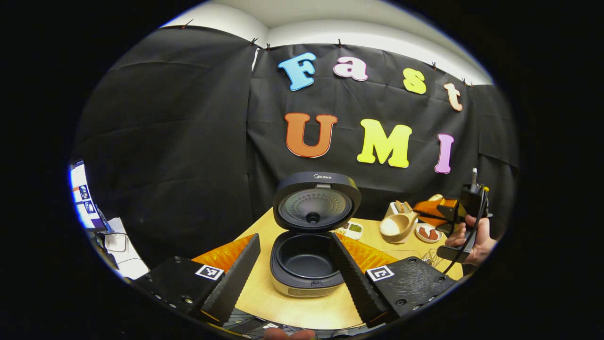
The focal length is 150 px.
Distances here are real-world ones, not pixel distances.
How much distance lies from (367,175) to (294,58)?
999 millimetres

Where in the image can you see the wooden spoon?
(398, 225)

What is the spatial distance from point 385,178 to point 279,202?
28.20 inches

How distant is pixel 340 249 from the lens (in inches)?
4.31

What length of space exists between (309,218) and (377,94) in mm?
849

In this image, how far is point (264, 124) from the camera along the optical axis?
89.1cm

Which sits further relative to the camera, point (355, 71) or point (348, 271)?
point (355, 71)

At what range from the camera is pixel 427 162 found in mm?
697

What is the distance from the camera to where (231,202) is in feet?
3.00

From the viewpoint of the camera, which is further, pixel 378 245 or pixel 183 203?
pixel 183 203

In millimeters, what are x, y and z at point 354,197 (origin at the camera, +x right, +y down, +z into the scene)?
(125, 67, 326)

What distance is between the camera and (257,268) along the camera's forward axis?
38.6 cm

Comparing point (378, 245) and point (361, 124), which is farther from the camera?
point (361, 124)

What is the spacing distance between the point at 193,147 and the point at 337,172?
0.82 meters

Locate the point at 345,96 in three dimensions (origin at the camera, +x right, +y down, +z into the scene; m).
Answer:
(0.264, -0.507, 0.756)

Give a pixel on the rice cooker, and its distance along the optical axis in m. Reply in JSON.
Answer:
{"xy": [306, 262], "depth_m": 0.389}

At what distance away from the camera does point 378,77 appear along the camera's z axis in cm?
65.0

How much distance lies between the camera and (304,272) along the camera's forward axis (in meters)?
0.34

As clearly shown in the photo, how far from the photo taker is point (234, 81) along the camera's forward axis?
2.317 feet
